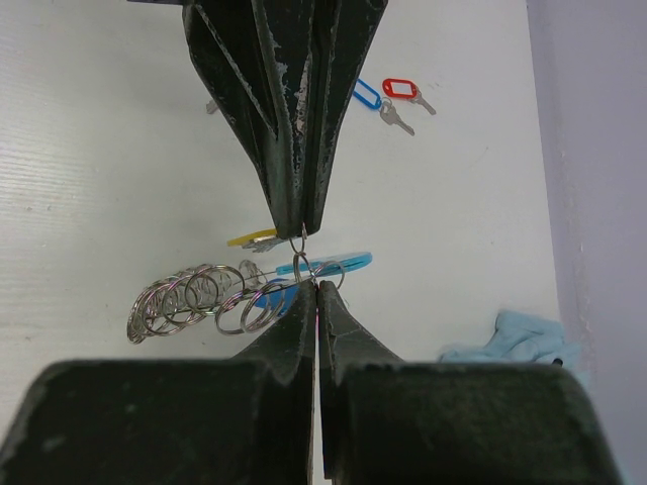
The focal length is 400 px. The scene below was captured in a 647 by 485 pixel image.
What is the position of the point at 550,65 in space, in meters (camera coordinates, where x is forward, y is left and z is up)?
(0.631, -0.367, 0.289)

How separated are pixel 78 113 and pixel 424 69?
0.380 meters

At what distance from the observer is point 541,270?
1.842 feet

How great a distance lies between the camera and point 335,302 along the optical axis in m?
0.118

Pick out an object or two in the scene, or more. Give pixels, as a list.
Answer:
- yellow-tagged silver key (253, 239)

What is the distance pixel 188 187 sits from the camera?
30.2cm

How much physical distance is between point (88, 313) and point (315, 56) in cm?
23.2

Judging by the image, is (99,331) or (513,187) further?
(513,187)

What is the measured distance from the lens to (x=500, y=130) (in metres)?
0.554

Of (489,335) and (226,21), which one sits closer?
(226,21)

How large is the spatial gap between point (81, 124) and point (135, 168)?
0.143 feet

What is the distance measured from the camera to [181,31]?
31.7 centimetres

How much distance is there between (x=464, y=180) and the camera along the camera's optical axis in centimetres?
49.3

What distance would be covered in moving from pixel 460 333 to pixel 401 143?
22.5cm

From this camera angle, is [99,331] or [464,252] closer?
[99,331]

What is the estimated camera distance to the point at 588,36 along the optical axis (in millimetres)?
586

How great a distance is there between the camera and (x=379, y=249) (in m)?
0.400

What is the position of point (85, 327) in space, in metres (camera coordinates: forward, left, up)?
(0.253, 0.154, -0.054)
